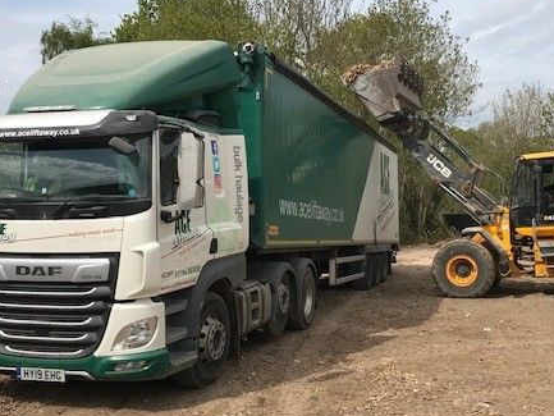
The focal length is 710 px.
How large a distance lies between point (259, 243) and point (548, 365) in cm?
348

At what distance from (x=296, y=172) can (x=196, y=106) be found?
7.79 ft

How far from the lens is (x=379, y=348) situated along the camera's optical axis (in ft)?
28.0

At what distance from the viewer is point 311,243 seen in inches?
406

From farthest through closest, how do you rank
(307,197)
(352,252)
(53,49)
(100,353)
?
(53,49) → (352,252) → (307,197) → (100,353)

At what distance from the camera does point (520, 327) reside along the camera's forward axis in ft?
32.4

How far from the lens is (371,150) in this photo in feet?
47.9

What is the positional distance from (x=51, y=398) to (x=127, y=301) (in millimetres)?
1413

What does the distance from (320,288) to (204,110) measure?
7955mm

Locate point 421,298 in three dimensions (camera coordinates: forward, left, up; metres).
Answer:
(13.39, -2.77, -1.74)

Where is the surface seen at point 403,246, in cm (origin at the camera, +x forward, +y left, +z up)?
(3333, -603, -183)

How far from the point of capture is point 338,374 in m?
7.27

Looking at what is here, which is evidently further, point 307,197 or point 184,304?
point 307,197

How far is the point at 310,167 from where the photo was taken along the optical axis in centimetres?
1026

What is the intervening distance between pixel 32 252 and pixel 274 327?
3.84 meters

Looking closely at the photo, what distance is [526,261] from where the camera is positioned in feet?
43.3

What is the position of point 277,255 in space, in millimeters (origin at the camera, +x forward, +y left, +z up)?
(9592, -2, -642)

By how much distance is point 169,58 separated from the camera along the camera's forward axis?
7109mm

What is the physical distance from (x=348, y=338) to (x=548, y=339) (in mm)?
2584

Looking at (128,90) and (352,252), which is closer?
(128,90)

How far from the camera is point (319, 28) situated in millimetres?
30053

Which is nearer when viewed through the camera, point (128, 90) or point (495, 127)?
point (128, 90)

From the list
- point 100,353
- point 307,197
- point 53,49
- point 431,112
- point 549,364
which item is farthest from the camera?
point 53,49
